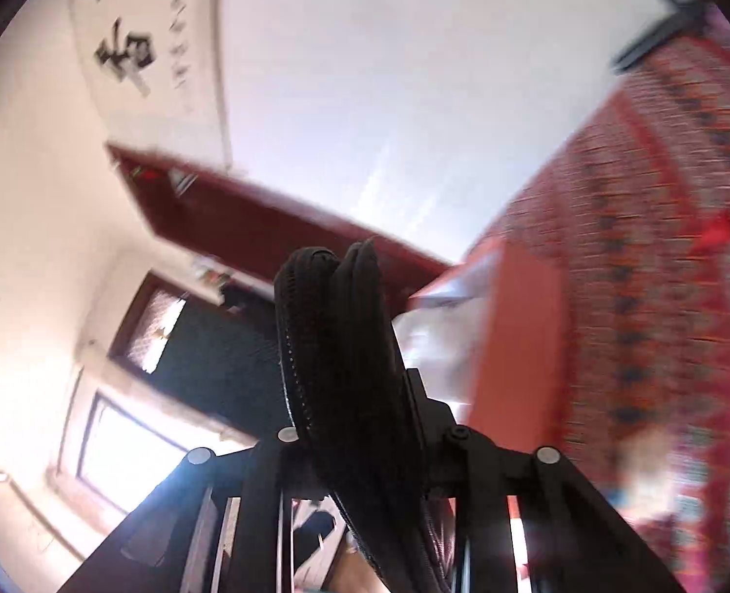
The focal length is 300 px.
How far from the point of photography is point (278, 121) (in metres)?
0.69

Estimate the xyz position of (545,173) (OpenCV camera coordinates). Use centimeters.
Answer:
(35.9, -24.5, 48.5)

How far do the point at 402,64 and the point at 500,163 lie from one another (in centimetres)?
32.6

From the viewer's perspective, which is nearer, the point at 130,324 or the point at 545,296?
the point at 545,296

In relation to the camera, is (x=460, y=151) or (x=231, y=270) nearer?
(x=460, y=151)

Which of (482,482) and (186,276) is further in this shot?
(186,276)

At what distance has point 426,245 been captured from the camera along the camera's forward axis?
1010 mm

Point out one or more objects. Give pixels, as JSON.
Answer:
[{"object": "patterned bedspread", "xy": [667, 265]}]

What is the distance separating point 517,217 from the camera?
558mm

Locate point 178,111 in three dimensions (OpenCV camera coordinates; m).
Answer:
(-0.588, -0.581, 0.673)

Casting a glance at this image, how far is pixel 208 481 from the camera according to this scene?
0.06 metres

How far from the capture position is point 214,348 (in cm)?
242.1

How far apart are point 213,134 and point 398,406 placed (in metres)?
1.00

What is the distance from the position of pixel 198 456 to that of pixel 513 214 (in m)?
0.67

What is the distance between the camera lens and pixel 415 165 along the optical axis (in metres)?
0.71

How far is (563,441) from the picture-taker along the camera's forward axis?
247mm

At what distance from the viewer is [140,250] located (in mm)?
2342

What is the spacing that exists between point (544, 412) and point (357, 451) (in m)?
0.30
